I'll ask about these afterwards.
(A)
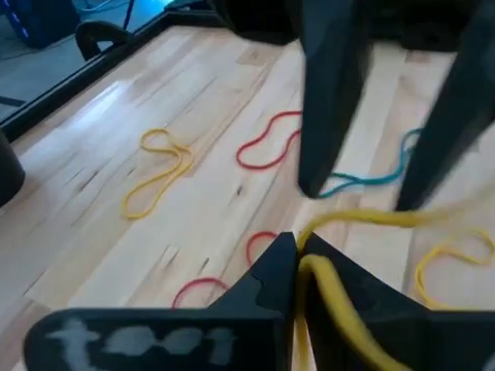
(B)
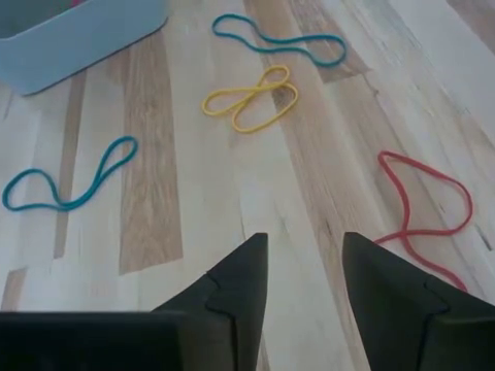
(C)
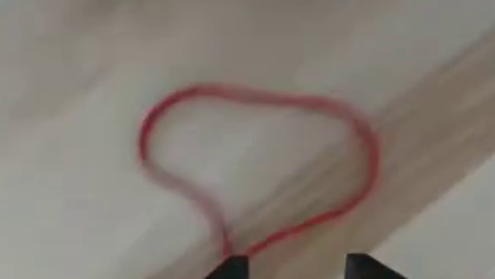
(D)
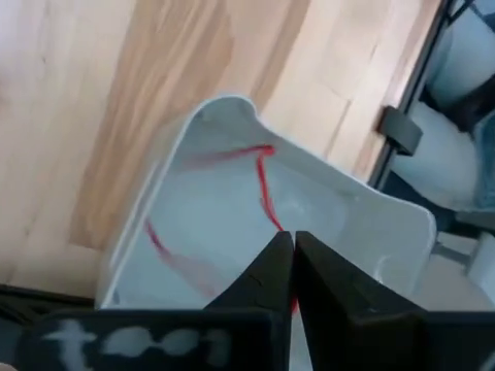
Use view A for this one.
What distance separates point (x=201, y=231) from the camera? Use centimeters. 27.5 centimeters
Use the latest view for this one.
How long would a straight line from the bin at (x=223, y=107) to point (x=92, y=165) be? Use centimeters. 8.6 centimeters
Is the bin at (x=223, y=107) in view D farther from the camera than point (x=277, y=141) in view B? no
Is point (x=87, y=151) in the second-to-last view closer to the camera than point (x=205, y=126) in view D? yes
